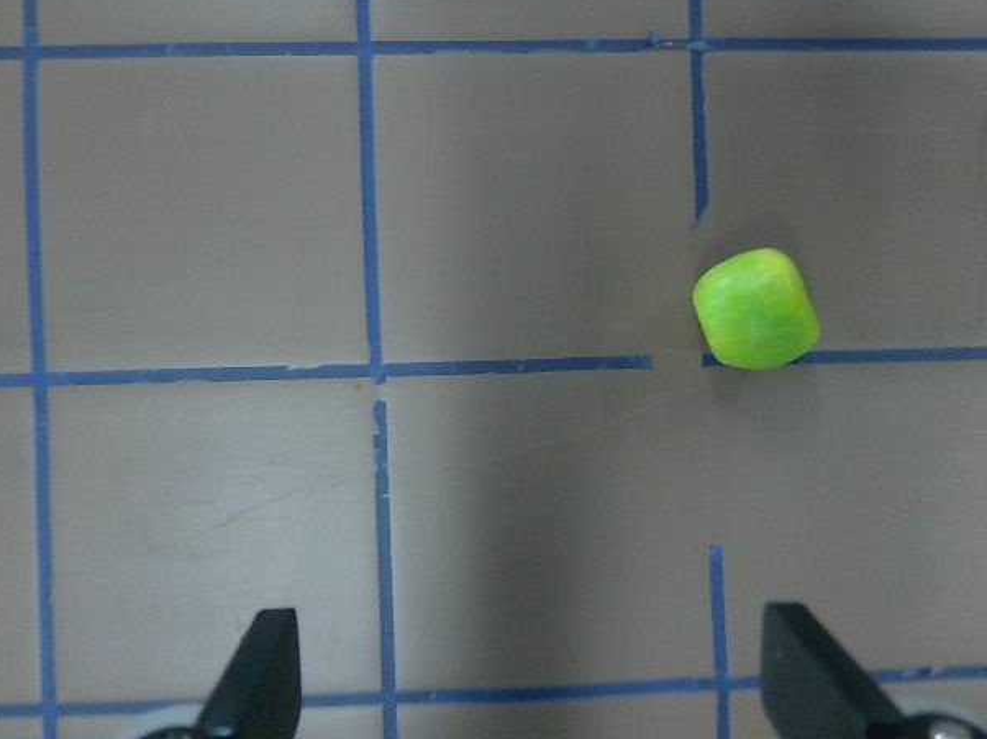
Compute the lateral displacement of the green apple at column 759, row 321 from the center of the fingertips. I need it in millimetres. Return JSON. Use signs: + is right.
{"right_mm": 178}

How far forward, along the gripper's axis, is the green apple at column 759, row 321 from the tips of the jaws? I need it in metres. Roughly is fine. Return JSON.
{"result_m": 0.35}

